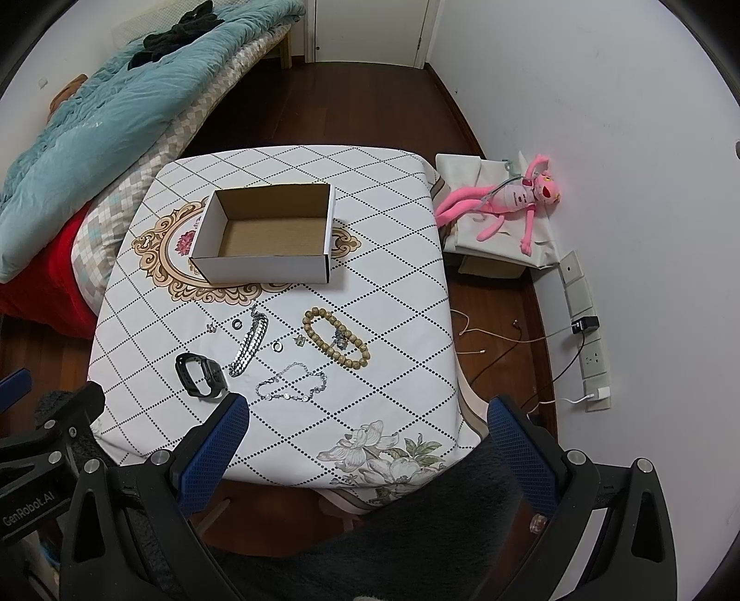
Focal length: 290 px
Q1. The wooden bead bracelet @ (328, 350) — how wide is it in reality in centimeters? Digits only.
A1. 4.1

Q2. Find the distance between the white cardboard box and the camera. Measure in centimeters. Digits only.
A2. 39.4

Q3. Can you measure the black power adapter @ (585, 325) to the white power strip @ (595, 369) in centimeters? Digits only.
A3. 12.9

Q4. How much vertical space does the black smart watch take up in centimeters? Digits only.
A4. 2.5

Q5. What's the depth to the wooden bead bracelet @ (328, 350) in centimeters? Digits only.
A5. 33.6

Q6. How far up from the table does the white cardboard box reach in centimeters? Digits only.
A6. 6.6

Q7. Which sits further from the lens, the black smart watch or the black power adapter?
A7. black power adapter

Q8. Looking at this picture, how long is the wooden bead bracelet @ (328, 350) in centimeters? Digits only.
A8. 9.8

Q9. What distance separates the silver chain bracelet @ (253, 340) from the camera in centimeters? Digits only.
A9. 33.7

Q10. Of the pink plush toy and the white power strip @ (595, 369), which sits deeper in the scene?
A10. pink plush toy

